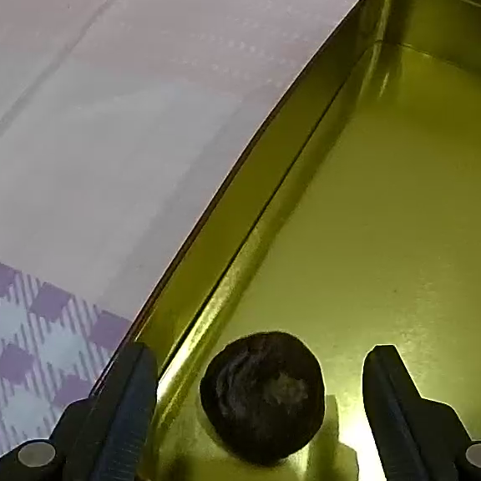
is the dark wrinkled fruit @ <260, 397> narrow enough for a gripper opening of 20 mm? Yes or no?
No
In this photo, which way must the dark wrinkled fruit @ <260, 397> travel vertically to reach the gold metal tray @ <422, 56>: up or down?
up
Which horizontal direction in the frame leads the gold metal tray @ <422, 56> to the dark wrinkled fruit @ <260, 397>?
left
In camera depth, does carrying the gold metal tray @ <422, 56> to the dark wrinkled fruit @ <260, 397> take it farther from the lens or closer to the lens?
closer
